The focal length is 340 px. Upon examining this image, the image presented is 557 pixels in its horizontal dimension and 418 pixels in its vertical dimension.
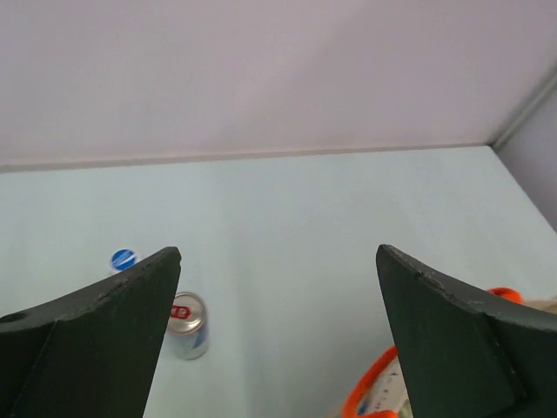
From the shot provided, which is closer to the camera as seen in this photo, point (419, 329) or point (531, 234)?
point (419, 329)

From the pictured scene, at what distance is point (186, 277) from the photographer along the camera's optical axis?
56.0cm

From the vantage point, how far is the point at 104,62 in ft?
1.74

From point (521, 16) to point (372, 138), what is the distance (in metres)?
0.34

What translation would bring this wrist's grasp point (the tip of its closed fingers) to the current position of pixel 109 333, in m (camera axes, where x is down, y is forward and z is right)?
(0.014, -0.061, -0.044)

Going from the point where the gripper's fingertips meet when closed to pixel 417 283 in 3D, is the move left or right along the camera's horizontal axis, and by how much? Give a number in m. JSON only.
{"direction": "right", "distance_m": 0.044}

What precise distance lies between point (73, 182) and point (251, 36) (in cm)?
42.5

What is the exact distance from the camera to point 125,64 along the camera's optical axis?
0.54 metres

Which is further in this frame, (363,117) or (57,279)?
(363,117)

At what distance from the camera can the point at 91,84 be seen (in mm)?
554

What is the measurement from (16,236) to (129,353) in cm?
60.8

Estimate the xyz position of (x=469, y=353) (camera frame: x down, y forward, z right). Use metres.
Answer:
(0.032, 0.076, 0.042)

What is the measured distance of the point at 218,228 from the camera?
2.045 feet

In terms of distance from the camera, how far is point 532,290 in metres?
0.64

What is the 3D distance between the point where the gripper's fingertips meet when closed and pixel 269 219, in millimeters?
502

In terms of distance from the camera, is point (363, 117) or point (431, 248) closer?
point (431, 248)

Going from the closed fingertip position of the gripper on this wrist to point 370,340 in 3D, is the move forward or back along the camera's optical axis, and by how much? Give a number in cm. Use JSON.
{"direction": "forward", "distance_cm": 39.1}

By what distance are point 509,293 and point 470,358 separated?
31.4 centimetres

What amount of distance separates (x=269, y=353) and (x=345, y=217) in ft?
1.00

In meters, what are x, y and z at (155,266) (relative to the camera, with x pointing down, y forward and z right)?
(0.020, 0.121, -0.045)

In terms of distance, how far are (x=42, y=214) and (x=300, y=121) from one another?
0.51m

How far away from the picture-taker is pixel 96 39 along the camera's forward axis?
1.642 ft

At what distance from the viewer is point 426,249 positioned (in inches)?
25.98

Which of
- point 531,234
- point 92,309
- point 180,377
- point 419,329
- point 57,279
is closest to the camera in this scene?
point 92,309

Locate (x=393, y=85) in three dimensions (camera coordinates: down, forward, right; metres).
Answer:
(-0.257, 0.690, 0.229)

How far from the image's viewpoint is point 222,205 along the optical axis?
0.65 metres

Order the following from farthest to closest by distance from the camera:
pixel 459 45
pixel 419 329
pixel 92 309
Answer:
pixel 459 45 → pixel 419 329 → pixel 92 309
